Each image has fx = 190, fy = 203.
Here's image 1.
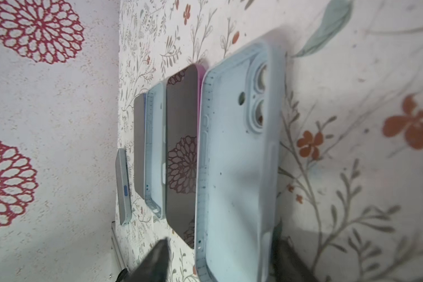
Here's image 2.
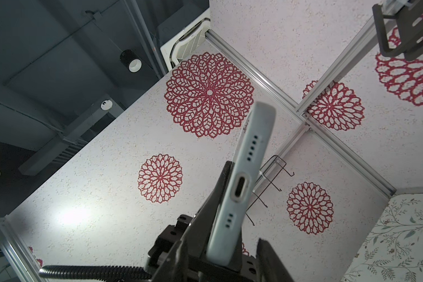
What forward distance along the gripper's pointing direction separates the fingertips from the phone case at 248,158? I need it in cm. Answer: 0.7 cm
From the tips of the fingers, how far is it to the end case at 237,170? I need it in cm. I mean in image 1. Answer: 4.5 cm
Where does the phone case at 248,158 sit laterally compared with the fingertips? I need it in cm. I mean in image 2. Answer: right: 1.2 cm
